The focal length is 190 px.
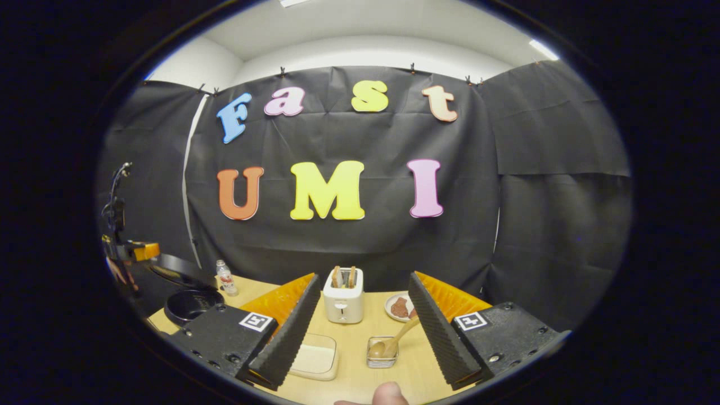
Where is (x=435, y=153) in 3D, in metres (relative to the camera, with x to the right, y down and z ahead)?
(0.377, -0.309, 0.838)

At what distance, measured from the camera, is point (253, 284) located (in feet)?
2.346

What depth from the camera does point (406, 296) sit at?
2.190 ft

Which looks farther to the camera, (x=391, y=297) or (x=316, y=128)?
(x=316, y=128)

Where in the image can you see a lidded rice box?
[315, 360]

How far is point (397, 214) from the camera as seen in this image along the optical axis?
842 millimetres

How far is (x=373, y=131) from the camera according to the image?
85.1 cm

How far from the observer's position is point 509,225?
0.709 meters

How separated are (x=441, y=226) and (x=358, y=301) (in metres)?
0.577

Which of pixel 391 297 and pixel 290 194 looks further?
pixel 290 194

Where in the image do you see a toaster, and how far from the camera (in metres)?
[342, 295], 0.496 metres

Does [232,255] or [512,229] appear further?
[232,255]

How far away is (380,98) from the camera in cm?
85.6

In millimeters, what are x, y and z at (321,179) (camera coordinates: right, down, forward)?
(-194, -146, 850)

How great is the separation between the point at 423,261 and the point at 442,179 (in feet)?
1.569

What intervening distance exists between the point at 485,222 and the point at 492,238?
0.127m

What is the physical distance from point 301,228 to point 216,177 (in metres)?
0.605

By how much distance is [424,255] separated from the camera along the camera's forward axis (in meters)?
0.838

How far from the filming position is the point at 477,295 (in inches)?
32.32

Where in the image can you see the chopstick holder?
(382, 353)
